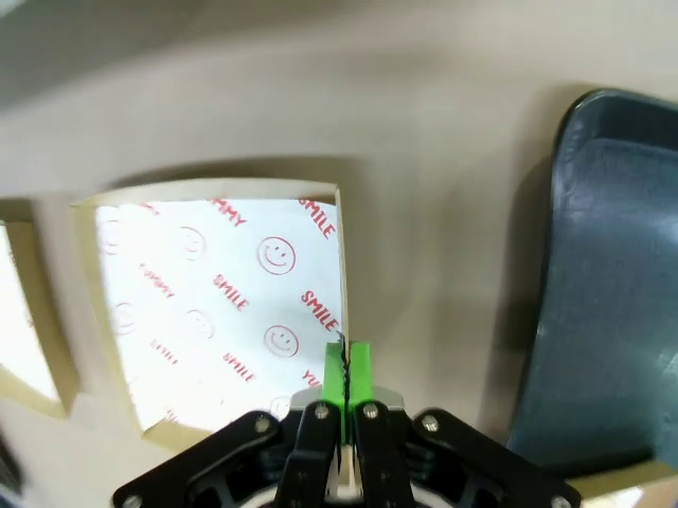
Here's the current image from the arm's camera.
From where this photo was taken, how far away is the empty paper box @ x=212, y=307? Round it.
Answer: roughly 0.18 m
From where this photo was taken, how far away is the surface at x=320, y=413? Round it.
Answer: roughly 0.11 m
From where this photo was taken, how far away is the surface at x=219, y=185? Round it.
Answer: roughly 0.16 m
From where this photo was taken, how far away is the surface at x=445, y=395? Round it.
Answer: roughly 0.19 m
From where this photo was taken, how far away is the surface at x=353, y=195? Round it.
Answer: roughly 0.16 m
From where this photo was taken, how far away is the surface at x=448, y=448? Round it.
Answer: roughly 0.09 m
